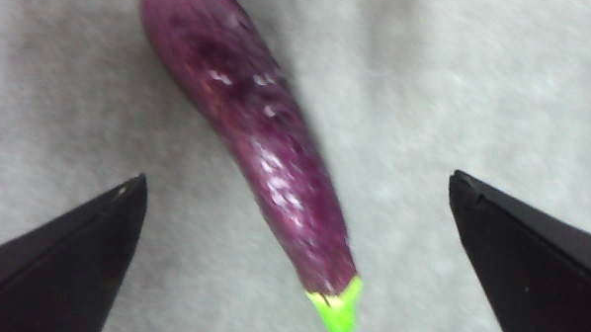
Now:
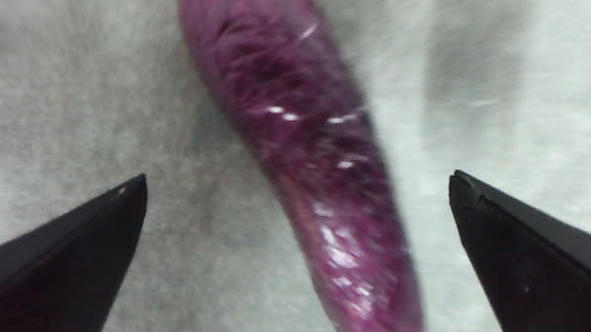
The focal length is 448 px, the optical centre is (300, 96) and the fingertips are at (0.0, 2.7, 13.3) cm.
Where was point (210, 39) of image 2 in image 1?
[168, 38]
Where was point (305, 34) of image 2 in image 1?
[234, 23]
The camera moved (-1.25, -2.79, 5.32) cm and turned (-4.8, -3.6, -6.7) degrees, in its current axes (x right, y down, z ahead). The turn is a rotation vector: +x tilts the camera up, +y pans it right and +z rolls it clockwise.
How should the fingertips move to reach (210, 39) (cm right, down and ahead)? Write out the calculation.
Match in image 1: (168, 38)
Lens distortion: small
With the camera's turn undone = (168, 38) rotated by (4.8, 3.6, 6.7) degrees = (206, -13)
Shift in y = -13 - 39 = -52 px
Pixels from centre = -13 - 96 = -109 px
Depth = (focal length × move down - pixels from centre × move ahead) / shift = (448 × (-2.79) - (-109) × 5.32) / (-52) = (-1249.92 - (-579.88)) / (-52) = -670.04 / (-52) = 12.9 cm
Right of the camera = (x - centre x) × depth / focal length = (210 - 300) × 12.9 / 448 = -2.6 cm
Down from the camera = (y - centre y) × depth / focal length = (39 - 96) × 12.9 / 448 = -1.6 cm
From the fingertips = (right, down, depth) - fingertips = (-2.6, -1.6, 12.9) - (0.0, 2.7, 13.3) = (-2.6, -4.3, -0.4) cm
Between the fingers? no
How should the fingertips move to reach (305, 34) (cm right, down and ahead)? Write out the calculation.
Match in image 1: (234, 23)
Lens distortion: small
With the camera's turn undone = (234, 23) rotated by (4.8, 3.6, 6.7) degrees = (273, -21)
Shift in y = -21 - 34 = -55 px
Pixels from centre = -21 - 96 = -117 px
Depth = (focal length × move down - pixels from centre × move ahead) / shift = (448 × (-2.79) - (-117) × 5.32) / (-55) = (-1249.92 - (-622.44)) / (-55) = -627.48 / (-55) = 11.4 cm
Right of the camera = (x - centre x) × depth / focal length = (305 - 300) × 11.4 / 448 = 0.1 cm
Down from the camera = (y - centre y) × depth / focal length = (34 - 96) × 11.4 / 448 = -1.6 cm
From the fingertips = (right, down, depth) - fingertips = (0.1, -1.6, 11.4) - (0.0, 2.7, 13.3) = (0.1, -4.3, -1.9) cm
Between the fingers? no
